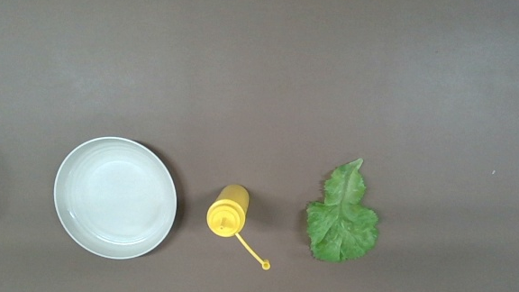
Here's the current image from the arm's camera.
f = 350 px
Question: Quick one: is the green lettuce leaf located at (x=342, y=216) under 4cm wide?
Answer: No.

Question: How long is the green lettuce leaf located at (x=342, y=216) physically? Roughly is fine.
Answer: 14cm.

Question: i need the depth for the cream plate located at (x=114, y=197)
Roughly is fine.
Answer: 57cm.

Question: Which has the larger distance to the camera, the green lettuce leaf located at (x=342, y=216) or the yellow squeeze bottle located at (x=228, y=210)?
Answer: The green lettuce leaf.

